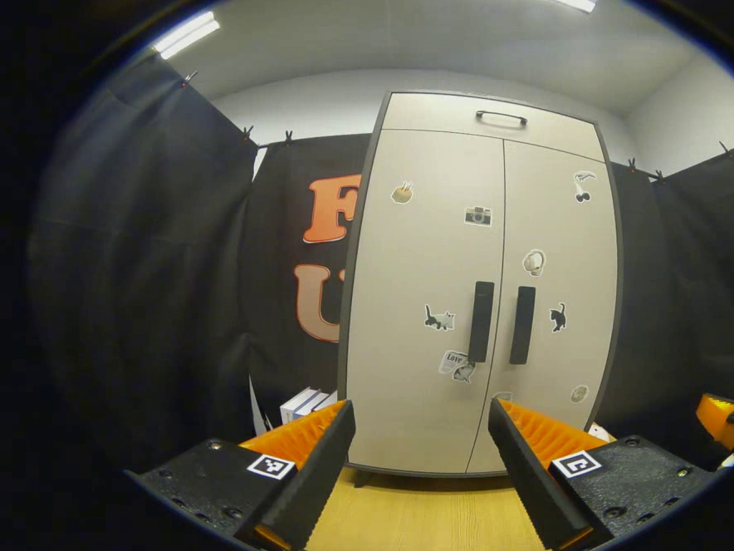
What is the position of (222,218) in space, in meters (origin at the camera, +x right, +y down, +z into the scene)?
(-0.627, -0.262, 0.988)

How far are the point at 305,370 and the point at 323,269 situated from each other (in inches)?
19.22

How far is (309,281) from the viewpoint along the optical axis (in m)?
1.06

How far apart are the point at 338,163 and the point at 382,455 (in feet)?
3.88

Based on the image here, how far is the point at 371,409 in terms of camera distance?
0.45 metres

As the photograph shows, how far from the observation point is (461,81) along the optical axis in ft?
4.48

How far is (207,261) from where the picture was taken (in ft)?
3.04

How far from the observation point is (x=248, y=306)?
1.10m

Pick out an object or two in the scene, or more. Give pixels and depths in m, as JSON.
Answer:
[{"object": "small handle", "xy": [501, 117], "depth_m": 0.443}, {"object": "beige double-door shoe cabinet", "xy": [424, 248], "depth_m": 0.449}]

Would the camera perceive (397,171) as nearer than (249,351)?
Yes

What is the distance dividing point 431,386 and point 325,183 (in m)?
0.98

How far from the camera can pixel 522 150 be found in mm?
421

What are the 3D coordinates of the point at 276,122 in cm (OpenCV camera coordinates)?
(-67.6, -113.7, 144.1)

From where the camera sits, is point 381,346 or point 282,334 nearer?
point 381,346

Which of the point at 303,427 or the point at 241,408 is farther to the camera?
the point at 241,408

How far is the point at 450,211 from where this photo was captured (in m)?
0.44

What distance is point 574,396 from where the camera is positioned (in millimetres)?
333

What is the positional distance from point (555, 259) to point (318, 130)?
1356mm
